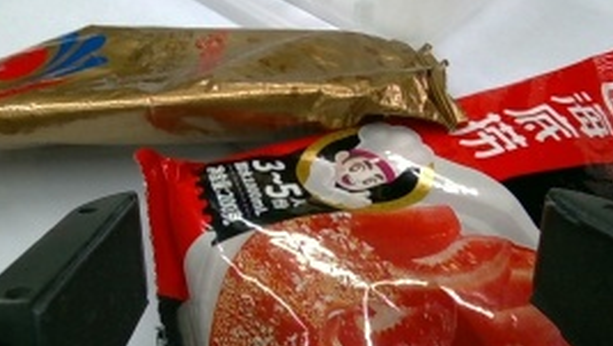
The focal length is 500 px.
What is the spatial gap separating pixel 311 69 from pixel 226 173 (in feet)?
0.15

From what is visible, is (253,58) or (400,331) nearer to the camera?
(400,331)

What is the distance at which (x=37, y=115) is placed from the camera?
0.503ft

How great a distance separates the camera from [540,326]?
115 millimetres

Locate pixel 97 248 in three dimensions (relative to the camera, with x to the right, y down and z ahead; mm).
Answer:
(-32, 11, 74)

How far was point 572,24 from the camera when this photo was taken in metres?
0.25

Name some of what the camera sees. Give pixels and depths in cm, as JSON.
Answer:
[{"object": "red packet", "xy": [384, 342], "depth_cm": 10.8}]

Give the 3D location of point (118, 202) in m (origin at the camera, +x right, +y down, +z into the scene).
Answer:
(-0.033, 0.005, 0.087)

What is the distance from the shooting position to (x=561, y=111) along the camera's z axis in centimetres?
16.4

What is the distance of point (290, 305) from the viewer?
0.11 metres

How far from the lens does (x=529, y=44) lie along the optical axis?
24.2cm

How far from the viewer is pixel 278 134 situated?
0.16m

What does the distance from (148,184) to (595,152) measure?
5.36 inches

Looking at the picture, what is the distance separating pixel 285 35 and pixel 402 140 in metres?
0.07

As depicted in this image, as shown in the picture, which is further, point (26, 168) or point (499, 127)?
point (26, 168)

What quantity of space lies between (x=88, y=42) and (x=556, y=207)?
0.17 m

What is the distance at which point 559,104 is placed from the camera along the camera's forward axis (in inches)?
6.56

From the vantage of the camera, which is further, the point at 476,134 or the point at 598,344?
the point at 476,134
